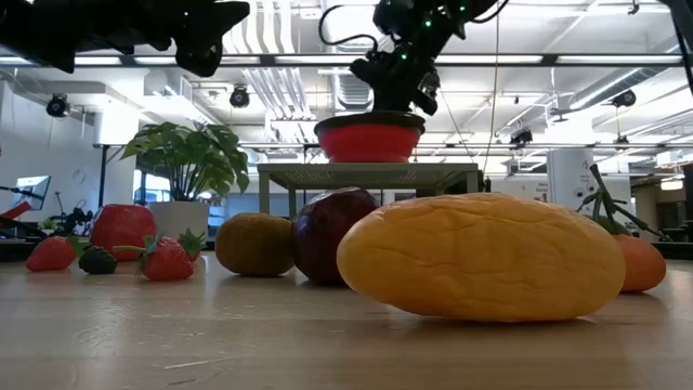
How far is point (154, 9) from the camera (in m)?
0.303
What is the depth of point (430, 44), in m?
0.550
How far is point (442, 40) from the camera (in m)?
0.552
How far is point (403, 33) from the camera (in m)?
0.595
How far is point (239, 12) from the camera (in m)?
0.347
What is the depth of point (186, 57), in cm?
39.9
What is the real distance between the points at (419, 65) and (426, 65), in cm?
1.4
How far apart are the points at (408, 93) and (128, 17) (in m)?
0.428
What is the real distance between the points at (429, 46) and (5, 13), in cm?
50.9
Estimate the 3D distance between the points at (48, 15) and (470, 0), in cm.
52.1
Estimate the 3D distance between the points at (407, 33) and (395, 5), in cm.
4.6
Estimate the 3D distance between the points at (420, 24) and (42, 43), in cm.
47.8
